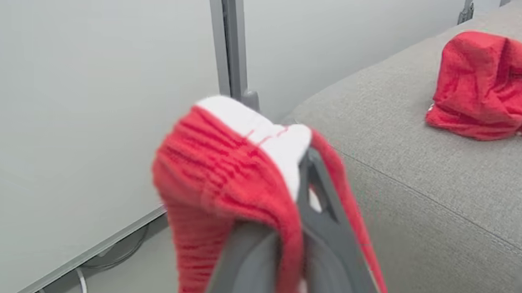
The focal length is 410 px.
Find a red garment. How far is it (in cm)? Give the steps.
Position in the image: (503, 92)
Edges: (493, 139), (519, 41)
Apparent size = sqrt((519 - 493)**2 + (139 - 41)**2) = 101 px
True size ~ 11.5 cm
Depth = focal length * true size / apparent size = 410 * 11.5 / 101 = 46.7 cm
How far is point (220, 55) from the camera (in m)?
0.772
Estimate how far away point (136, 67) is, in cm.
65.3
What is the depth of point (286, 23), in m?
0.868
